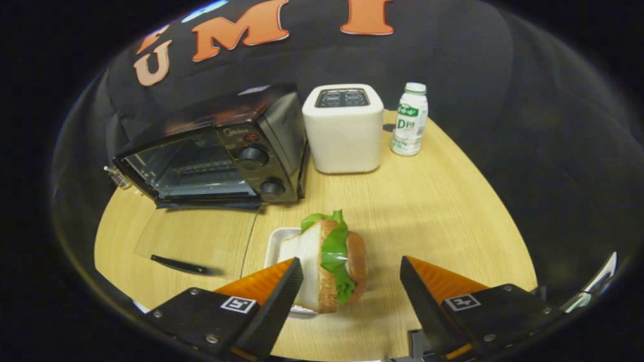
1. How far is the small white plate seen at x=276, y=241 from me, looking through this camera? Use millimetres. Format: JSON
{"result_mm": 250}
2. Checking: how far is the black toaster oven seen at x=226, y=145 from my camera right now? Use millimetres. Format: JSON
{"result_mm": 235}
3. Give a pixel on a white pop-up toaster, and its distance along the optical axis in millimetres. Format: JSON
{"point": [344, 129], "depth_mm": 299}
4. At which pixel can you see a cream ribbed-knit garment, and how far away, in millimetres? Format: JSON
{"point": null, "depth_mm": null}
